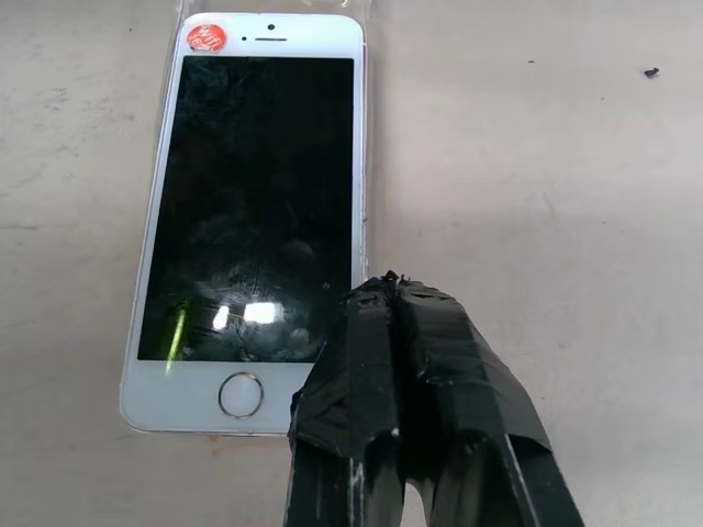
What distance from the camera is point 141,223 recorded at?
12.1 cm

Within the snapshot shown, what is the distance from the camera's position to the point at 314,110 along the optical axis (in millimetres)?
123

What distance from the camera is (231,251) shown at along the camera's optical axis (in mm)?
112

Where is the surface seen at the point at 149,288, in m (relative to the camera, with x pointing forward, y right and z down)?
(0.110, -0.050, 0.006)

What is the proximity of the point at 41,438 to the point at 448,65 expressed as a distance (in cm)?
15.4

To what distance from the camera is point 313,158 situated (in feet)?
0.393

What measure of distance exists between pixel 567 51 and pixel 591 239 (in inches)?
2.50

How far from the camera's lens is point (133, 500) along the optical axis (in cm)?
10.3

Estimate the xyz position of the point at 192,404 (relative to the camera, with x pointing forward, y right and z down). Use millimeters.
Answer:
(102, -36, 34)

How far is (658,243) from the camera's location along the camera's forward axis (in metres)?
0.124

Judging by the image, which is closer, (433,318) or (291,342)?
(433,318)

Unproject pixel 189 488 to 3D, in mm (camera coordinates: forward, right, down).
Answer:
(103, -38, 54)

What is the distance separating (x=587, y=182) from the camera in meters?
0.128

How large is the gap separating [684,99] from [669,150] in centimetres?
1.9

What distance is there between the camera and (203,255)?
11.2 centimetres

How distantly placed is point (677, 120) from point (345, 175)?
106 mm

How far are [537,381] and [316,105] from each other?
9.7 cm

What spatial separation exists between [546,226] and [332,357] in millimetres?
86

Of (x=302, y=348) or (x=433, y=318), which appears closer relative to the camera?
(x=433, y=318)

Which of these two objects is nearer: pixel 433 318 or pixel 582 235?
pixel 433 318

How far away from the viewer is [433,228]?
0.122 m
